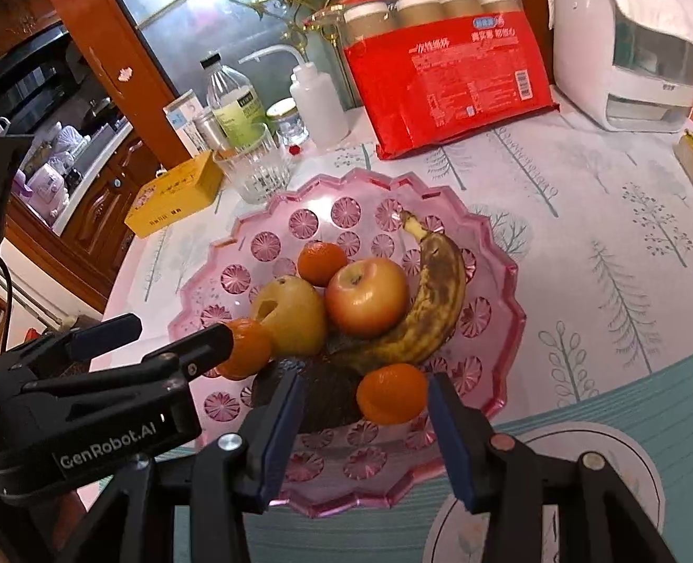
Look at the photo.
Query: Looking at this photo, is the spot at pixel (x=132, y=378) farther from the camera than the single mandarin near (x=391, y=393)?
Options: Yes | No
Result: No
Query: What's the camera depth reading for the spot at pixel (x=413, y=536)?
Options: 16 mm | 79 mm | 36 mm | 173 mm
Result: 173 mm
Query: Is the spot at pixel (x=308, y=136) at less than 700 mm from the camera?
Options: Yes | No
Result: Yes
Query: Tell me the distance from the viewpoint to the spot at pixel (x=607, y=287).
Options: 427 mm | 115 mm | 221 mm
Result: 221 mm
